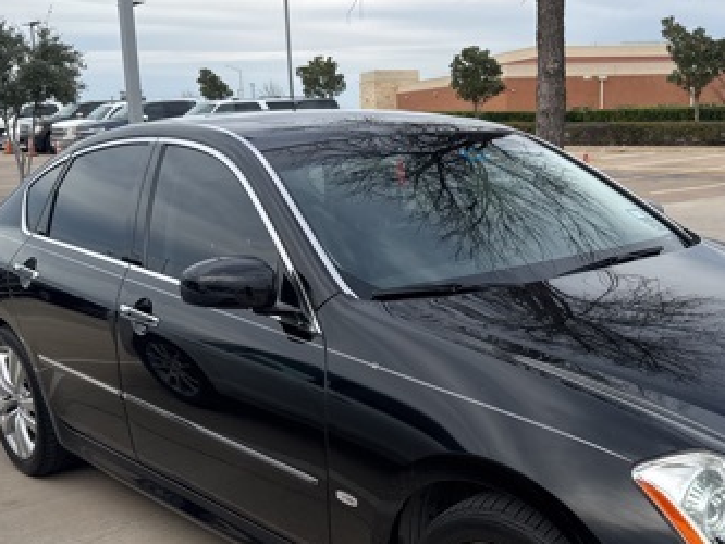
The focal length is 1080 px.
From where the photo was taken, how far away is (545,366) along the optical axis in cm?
258

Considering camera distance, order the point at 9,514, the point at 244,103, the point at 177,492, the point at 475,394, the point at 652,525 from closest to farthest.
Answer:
the point at 652,525
the point at 475,394
the point at 177,492
the point at 9,514
the point at 244,103

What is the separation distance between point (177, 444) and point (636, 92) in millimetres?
55276

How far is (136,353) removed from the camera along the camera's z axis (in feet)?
12.9

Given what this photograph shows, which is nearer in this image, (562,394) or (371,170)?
(562,394)

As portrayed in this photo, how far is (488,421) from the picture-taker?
8.33 ft

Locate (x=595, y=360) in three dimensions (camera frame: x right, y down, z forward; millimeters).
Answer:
(571, 216, 2597)

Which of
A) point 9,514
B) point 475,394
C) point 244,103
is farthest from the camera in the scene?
point 244,103

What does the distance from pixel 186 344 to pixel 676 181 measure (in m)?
18.5

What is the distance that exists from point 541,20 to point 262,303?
22.4 ft

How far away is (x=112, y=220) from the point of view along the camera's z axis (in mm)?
4343

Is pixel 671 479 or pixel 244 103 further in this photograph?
pixel 244 103

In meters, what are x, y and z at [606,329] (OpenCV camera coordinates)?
(0.65, 0.15, 2.81)

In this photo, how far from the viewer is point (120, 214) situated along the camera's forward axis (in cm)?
430

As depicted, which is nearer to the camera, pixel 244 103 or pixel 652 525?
pixel 652 525

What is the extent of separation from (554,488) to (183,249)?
1.94 metres

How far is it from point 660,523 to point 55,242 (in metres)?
3.22

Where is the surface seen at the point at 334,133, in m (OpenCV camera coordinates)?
(-0.10, -0.50, 3.98)

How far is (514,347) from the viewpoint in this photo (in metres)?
2.70

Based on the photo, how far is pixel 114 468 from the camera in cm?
428

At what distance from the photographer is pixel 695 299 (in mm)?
3120

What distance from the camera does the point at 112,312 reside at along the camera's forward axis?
4.07m

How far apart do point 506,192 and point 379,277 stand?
2.73 ft
